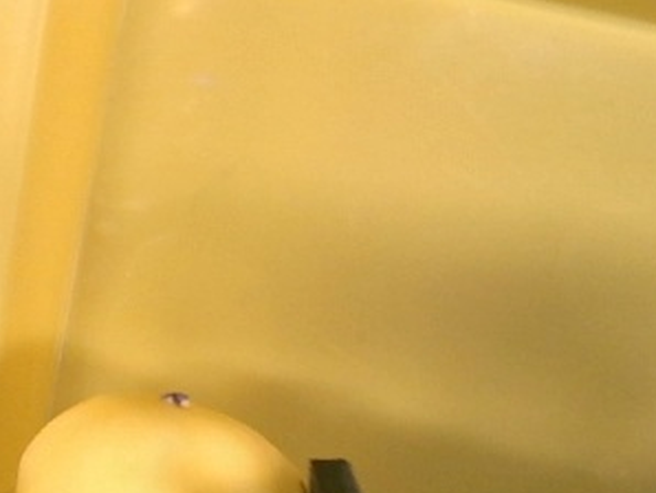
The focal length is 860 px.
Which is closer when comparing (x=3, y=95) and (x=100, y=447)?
(x=100, y=447)

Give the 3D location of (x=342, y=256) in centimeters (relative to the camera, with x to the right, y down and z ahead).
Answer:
(0.3, 0.2, 20.9)

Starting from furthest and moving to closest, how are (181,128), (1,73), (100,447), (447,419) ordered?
(447,419)
(181,128)
(1,73)
(100,447)

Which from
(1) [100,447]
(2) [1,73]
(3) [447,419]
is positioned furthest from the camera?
(3) [447,419]

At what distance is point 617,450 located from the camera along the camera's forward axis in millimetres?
230

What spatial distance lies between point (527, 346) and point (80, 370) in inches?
4.35

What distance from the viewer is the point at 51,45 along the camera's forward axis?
16.6 cm

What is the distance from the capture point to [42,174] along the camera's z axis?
0.176 meters

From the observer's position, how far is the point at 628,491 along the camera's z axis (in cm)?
23.3

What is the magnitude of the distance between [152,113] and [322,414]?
86 mm

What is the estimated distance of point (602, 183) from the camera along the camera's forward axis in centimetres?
21.5

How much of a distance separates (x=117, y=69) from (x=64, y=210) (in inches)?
1.36

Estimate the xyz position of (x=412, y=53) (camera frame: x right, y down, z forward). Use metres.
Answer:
(0.019, -0.045, 0.202)

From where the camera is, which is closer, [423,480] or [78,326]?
[78,326]

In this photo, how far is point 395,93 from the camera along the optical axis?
7.98 inches

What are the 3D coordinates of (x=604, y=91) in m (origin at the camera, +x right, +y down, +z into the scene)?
(0.064, -0.037, 0.210)

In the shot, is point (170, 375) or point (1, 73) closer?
point (1, 73)

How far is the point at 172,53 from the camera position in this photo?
19.3 cm

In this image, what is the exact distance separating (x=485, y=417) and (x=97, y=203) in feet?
0.362

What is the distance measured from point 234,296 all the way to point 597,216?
0.293 ft

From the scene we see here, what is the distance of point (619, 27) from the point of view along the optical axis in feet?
0.679

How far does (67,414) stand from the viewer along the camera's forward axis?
0.493 feet
